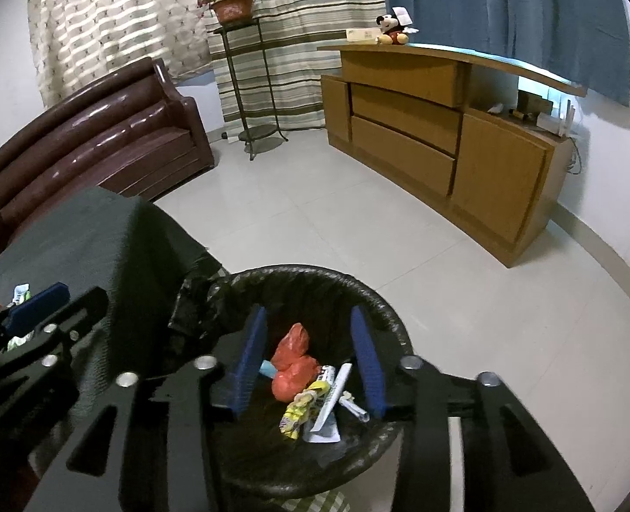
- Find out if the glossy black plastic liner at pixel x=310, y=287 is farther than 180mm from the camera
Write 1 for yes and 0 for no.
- 1
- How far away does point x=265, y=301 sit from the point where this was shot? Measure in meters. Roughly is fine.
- It's about 0.30m away.
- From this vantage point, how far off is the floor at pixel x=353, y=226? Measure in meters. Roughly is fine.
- About 1.07m.
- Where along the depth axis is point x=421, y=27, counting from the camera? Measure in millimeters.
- 960mm or so.
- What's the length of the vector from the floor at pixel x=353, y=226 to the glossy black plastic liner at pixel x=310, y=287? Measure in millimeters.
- I'd say 800mm.
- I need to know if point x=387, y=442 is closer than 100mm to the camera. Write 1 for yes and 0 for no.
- 0
